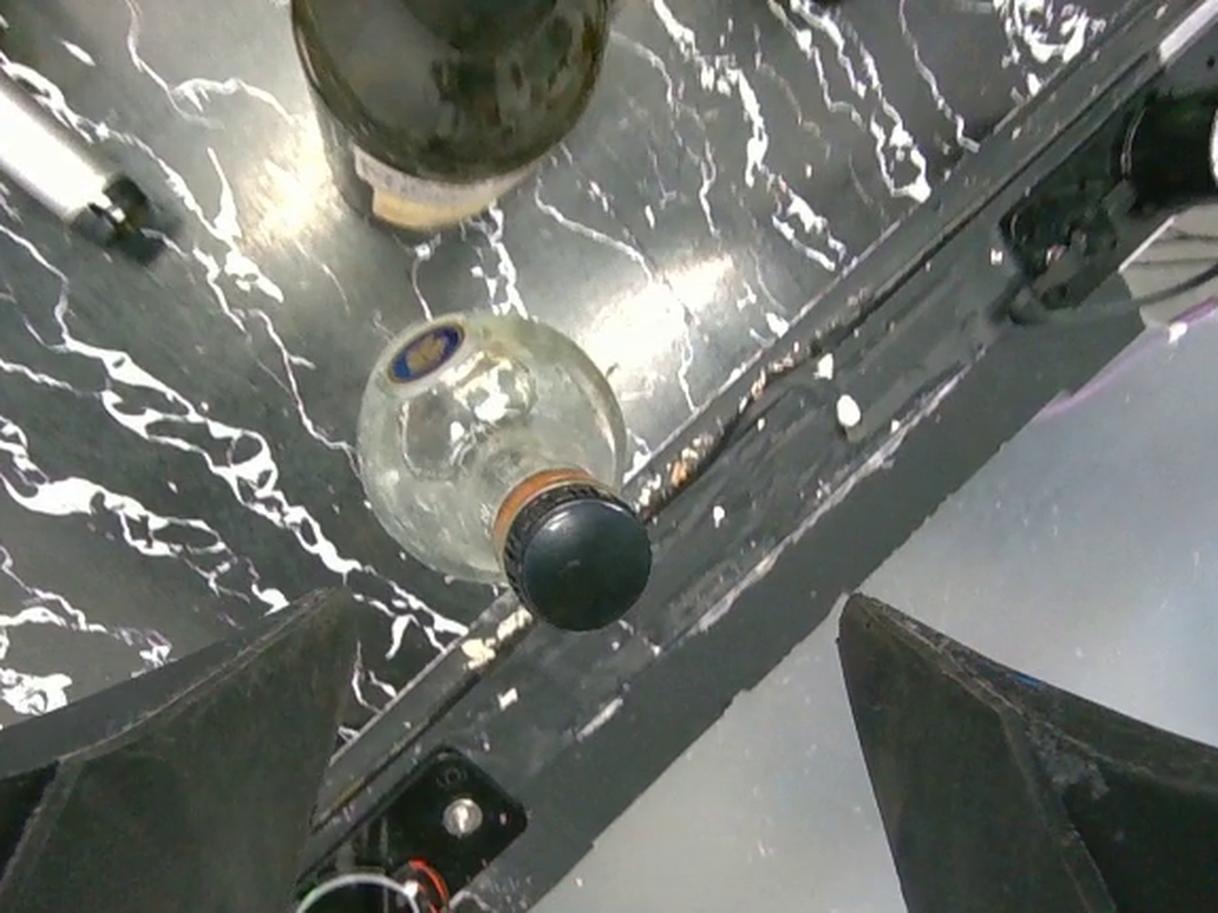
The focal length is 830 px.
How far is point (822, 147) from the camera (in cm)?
41.4
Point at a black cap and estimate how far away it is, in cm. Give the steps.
Position in the image: (577, 549)
Endpoints: (524, 504), (628, 608)
Size in the image = sqrt((628 - 524)**2 + (608 - 504)**2) = 147 px
Actual size ~ 2.9 cm
Depth = focal length * actual size / size in the image = 830 * 2.9 / 147 = 16.4 cm
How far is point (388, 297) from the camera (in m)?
0.377
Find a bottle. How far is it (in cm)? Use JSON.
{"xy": [445, 94], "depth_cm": 17.9}
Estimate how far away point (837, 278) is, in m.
0.434
